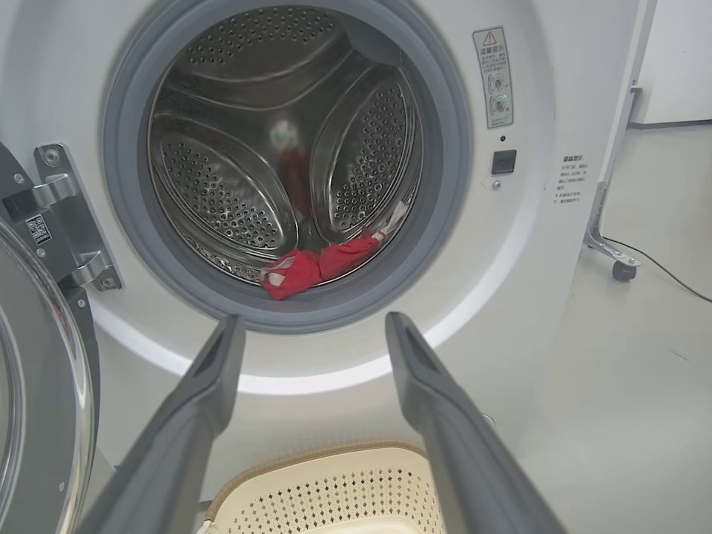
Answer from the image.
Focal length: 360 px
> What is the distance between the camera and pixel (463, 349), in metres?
0.41
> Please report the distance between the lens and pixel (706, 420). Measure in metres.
0.72
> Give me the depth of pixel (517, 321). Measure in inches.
16
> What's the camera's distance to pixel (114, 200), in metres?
0.28
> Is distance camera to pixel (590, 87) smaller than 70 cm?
yep
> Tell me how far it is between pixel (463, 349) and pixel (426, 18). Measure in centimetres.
31
